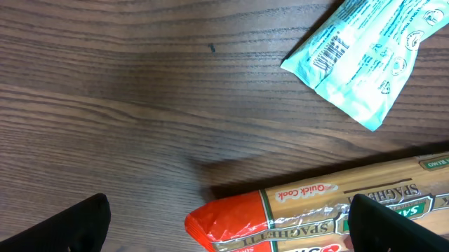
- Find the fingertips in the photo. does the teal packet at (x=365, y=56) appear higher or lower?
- In the photo, the teal packet at (x=365, y=56) appears higher than the fingertips.
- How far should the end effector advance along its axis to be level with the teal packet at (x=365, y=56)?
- That'd be 9.3 cm.
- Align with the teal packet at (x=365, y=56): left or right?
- Right.
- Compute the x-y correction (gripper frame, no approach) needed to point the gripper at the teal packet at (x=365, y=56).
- Shift 9.8 cm to the right and 4.7 cm up.
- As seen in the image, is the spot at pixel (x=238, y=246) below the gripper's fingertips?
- Yes.
